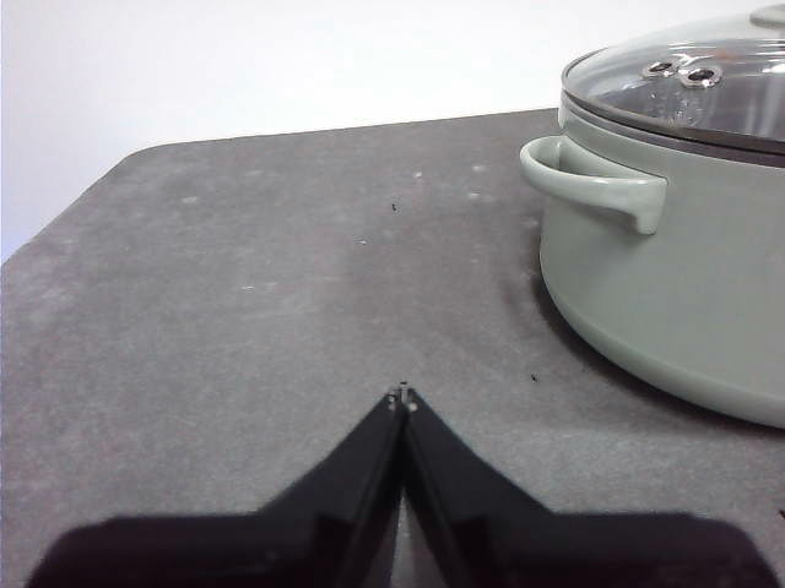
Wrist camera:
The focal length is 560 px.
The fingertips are 11.7 centimeters off the table.
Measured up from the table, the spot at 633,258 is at 8.1 centimeters.
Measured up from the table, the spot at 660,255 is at 8.7 centimeters.
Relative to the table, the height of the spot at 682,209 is 11.0 centimeters.
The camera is 21.0 centimeters above the table.
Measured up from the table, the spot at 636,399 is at 0.0 centimeters.
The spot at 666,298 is 6.8 centimeters above the table.
